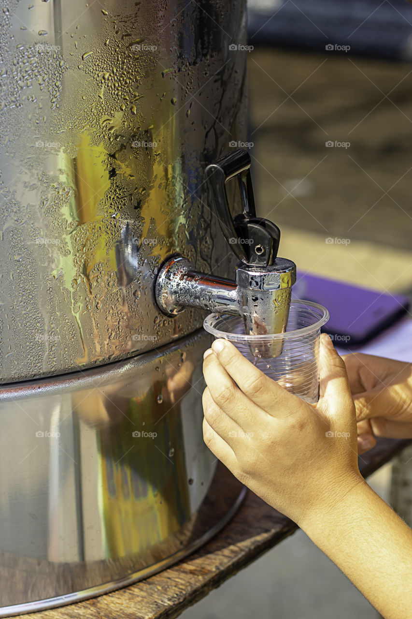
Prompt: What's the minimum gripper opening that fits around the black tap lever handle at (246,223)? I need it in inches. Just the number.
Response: 0.9

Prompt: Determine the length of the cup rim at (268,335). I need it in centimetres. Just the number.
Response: 6.9

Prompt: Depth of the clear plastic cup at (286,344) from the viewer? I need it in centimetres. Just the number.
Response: 60.4

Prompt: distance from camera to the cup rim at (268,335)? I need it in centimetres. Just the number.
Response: 58.6

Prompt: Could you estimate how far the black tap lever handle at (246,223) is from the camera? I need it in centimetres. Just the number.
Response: 60.3

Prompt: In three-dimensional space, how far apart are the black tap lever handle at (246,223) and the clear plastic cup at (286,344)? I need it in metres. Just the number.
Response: 0.074

